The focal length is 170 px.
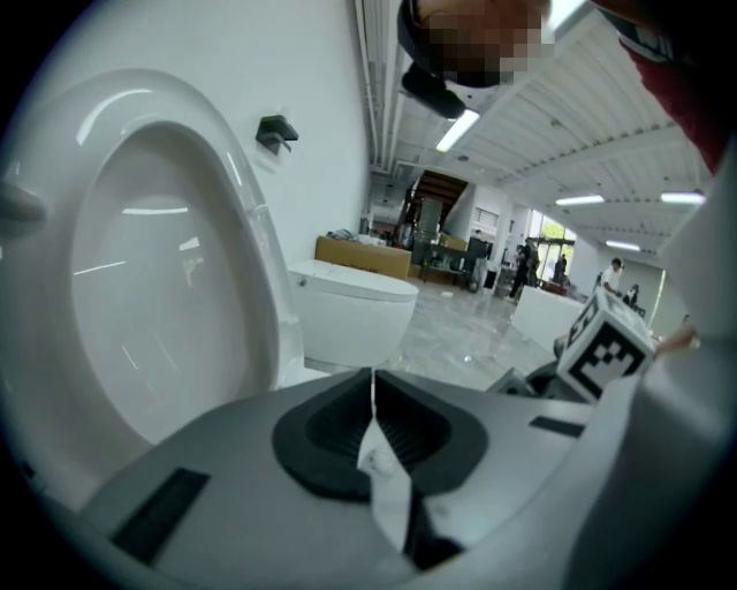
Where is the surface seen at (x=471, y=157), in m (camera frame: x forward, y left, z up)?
(2.568, -1.984, 2.601)

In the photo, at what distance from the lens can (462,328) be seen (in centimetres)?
162.8

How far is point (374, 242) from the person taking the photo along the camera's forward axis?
58.41 inches

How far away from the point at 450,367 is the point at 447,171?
414.7cm

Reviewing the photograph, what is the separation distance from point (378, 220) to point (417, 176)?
150.0 centimetres

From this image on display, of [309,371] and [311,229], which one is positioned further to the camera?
[311,229]

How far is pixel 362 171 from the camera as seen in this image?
8.857ft

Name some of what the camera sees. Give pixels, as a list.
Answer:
- lid (151, 310)

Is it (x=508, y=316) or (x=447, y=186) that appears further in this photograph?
(x=447, y=186)

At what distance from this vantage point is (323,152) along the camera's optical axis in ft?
3.39

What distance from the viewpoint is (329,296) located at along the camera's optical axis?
0.78 metres

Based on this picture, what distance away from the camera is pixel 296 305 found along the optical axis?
801mm

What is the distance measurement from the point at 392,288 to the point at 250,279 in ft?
2.26

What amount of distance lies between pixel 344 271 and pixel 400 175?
4237 mm

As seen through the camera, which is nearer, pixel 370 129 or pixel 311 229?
pixel 311 229

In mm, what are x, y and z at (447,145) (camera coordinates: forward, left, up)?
(2137, -1248, 2320)

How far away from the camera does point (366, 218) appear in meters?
4.04

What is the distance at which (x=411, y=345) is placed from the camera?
1.23 m
